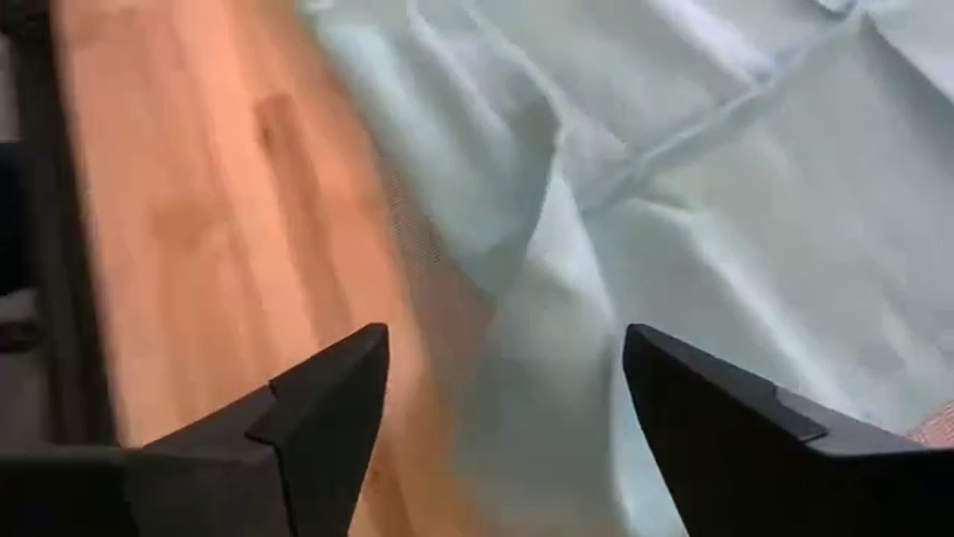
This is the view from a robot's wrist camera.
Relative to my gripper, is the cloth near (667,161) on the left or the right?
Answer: right
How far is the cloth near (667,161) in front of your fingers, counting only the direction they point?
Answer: approx. 2.8 inches
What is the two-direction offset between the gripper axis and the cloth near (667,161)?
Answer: right: 2.1 inches, up: 1.3 inches
